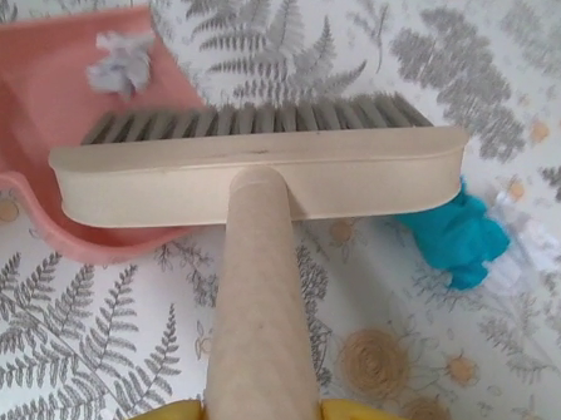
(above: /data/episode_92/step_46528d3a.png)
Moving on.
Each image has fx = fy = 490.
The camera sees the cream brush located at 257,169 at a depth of one hundred sixty-nine millimetres.
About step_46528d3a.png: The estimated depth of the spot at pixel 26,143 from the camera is two hundred forty-five millimetres.
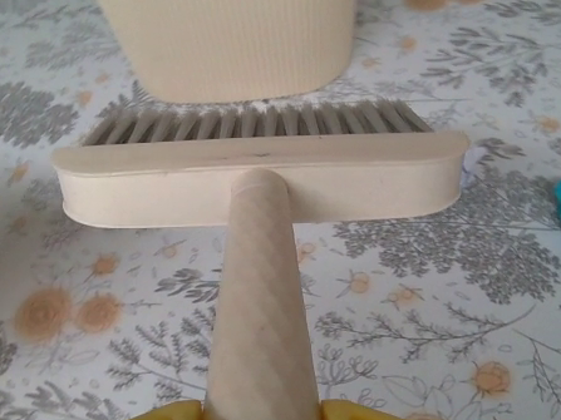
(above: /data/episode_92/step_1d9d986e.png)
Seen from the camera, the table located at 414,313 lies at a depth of three hundred four millimetres.
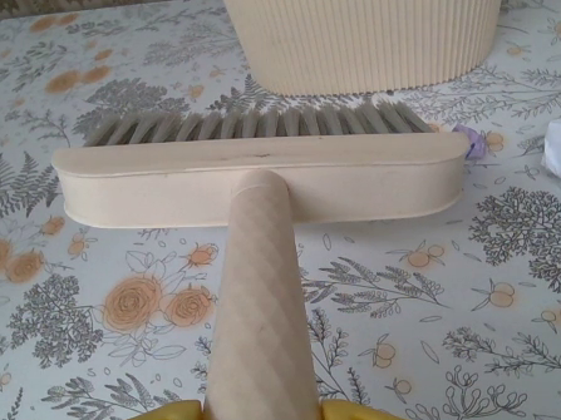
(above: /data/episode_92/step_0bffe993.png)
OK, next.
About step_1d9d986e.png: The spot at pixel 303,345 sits one hundred millimetres from the camera.
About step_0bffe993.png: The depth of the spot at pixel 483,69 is three hundred seventy-nine millimetres.
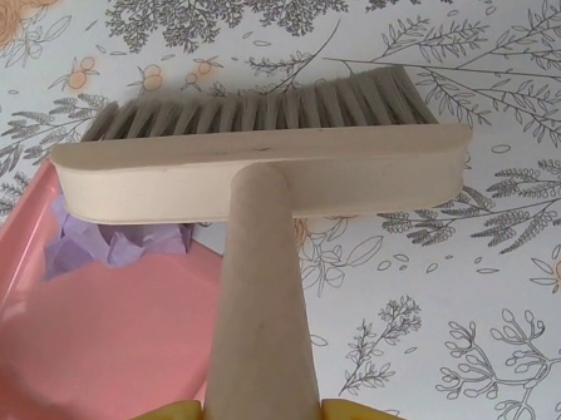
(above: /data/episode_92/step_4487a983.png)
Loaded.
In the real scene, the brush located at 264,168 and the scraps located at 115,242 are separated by one hundred thirteen millimetres, point to point.
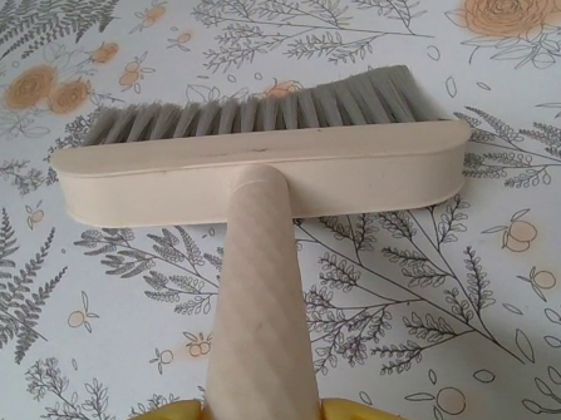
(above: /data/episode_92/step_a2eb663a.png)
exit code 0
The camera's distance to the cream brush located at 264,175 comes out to one hundred sixty-three millimetres.
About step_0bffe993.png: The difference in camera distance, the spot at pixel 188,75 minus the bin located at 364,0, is one hundred forty-four millimetres.
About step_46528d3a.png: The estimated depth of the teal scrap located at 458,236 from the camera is two hundred seventy-two millimetres.
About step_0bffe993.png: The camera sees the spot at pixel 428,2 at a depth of three hundred twenty-seven millimetres.
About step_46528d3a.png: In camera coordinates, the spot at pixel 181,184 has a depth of one hundred seventy-one millimetres.
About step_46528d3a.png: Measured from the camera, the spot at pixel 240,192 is one hundred fifty-nine millimetres away.
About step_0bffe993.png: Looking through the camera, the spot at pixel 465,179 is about three hundred fourteen millimetres away.
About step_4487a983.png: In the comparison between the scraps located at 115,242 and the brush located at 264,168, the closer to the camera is the brush.
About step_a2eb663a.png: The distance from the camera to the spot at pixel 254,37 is two hundred ninety-one millimetres.
